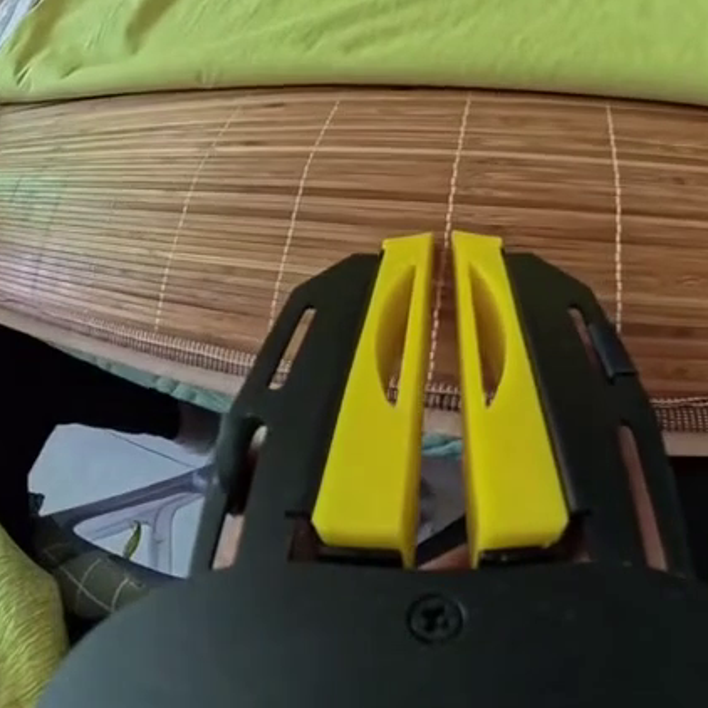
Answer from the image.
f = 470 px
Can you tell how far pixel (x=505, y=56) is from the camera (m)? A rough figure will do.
0.20 m

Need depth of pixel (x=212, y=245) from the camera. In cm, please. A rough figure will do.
22 cm

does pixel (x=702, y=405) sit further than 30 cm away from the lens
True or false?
False

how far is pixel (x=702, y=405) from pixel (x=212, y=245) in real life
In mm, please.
220 mm

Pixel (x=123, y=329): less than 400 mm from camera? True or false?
True

